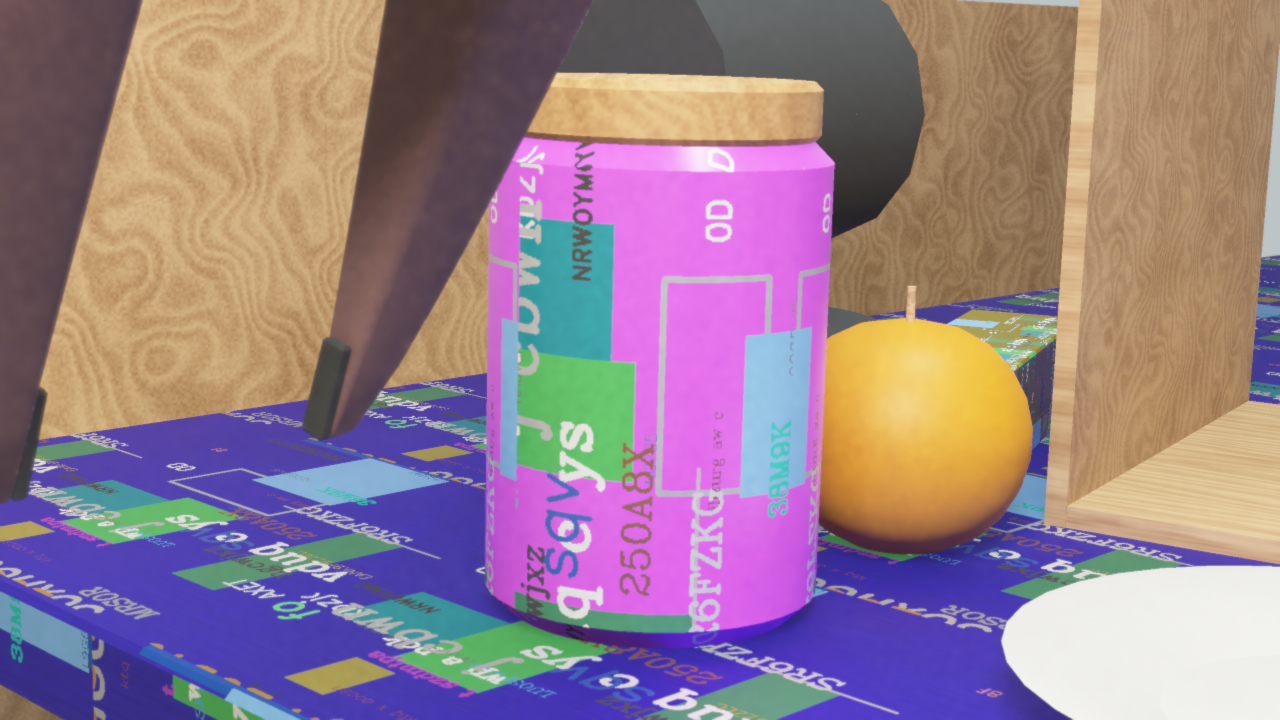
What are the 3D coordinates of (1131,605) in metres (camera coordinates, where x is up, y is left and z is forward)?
(-0.060, -0.120, 0.446)

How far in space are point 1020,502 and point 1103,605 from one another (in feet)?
0.502

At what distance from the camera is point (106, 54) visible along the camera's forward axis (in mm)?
204

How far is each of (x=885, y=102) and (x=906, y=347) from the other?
219mm

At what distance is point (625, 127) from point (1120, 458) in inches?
10.25

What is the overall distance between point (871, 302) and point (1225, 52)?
21.94 inches

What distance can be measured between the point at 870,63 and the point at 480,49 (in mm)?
462

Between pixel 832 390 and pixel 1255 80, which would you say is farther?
pixel 1255 80

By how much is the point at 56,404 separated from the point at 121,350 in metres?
0.038

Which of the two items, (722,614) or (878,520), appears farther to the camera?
(878,520)

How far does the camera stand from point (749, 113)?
0.424 metres

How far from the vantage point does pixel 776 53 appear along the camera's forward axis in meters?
0.659

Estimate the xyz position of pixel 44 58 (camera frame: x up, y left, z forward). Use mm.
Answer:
(33, 65, 198)

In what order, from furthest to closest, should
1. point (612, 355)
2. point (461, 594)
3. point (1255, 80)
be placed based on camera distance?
point (1255, 80) > point (461, 594) > point (612, 355)

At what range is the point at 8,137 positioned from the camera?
0.655ft

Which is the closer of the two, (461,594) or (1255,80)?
(461,594)

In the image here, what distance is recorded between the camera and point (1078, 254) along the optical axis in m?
0.551

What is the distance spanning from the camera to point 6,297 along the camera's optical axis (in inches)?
8.35

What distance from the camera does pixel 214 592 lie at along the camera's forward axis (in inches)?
18.87

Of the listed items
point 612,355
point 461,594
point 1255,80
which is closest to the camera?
point 612,355

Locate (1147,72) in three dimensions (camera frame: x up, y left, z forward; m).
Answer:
(0.092, -0.162, 0.581)

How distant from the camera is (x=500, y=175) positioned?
0.275 meters

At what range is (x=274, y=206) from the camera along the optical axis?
858 mm
